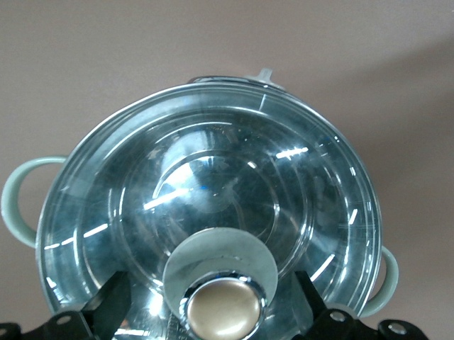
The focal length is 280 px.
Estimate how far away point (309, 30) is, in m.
0.310
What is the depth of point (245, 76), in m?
0.312
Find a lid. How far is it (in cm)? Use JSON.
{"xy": [210, 152], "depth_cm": 25.4}
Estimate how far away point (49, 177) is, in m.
0.308
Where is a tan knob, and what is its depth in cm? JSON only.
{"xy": [223, 312], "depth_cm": 13.8}
